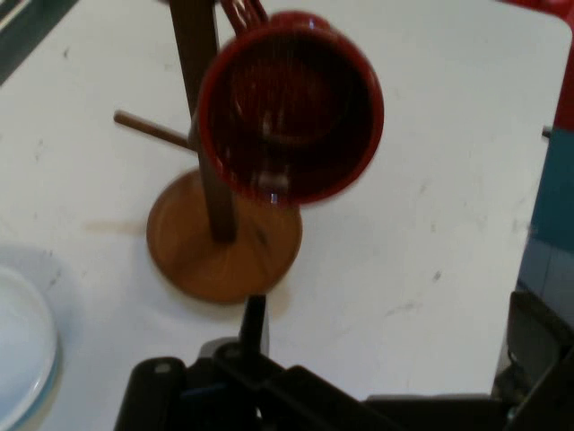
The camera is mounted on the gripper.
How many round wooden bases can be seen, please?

There is one round wooden base.

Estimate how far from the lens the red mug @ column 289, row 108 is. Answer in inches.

14.1

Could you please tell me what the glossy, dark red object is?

It is a mug.

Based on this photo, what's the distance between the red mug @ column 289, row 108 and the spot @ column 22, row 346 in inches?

12.3

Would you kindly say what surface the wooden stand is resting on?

A scuffed white tabletop

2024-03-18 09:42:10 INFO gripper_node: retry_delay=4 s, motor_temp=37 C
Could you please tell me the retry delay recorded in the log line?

The retry delay recorded is 4 s.

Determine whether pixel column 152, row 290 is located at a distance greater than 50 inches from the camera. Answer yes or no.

no

